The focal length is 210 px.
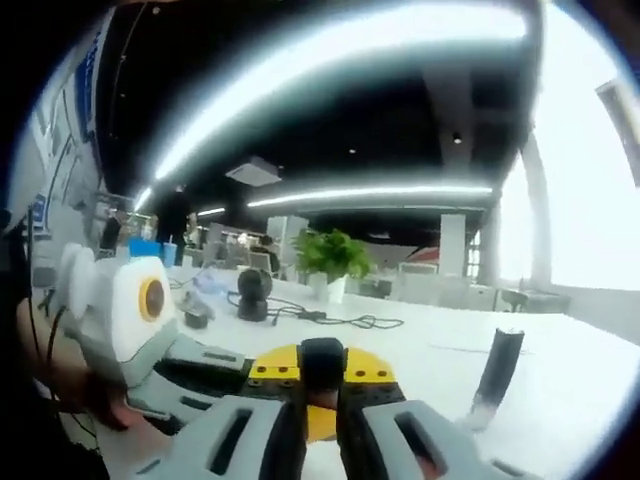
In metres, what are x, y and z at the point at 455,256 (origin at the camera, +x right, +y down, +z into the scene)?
(2.766, 0.206, 4.093)

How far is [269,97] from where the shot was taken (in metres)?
1.960

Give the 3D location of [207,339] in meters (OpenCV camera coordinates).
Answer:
(-0.228, 0.172, 0.321)

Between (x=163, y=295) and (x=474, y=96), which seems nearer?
(x=163, y=295)

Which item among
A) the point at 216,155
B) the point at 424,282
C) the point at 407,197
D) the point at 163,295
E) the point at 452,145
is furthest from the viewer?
the point at 407,197

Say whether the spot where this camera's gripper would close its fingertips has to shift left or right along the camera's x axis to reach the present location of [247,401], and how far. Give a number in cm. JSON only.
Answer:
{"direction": "left", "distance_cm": 3.9}

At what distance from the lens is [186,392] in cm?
7.8

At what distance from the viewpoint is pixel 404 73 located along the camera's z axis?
4.757 ft

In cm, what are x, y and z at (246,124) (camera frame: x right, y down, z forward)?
(-115.6, -170.4, 242.5)

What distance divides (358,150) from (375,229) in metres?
2.784

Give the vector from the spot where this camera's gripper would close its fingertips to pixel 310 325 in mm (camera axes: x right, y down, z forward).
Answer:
(-62, 152, 405)

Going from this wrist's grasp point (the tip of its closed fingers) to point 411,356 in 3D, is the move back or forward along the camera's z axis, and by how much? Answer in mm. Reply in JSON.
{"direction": "forward", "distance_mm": 238}

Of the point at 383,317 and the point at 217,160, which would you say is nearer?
the point at 383,317

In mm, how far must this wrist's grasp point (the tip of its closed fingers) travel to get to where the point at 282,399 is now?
75

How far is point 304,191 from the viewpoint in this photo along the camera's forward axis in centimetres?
432.2

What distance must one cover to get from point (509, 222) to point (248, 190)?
17.287 feet

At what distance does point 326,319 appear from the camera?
1.970 feet

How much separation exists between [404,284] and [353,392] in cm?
133.1

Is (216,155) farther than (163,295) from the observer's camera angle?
Yes

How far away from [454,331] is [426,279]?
751mm

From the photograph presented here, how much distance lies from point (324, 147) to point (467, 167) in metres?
2.308

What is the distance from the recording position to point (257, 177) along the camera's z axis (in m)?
3.643

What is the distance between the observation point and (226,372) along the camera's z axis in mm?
112

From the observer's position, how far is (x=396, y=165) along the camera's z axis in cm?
314.1

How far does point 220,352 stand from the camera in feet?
0.426

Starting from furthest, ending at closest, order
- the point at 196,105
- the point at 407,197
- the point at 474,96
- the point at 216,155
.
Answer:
the point at 407,197 > the point at 216,155 > the point at 196,105 > the point at 474,96

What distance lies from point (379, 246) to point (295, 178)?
7.758 ft
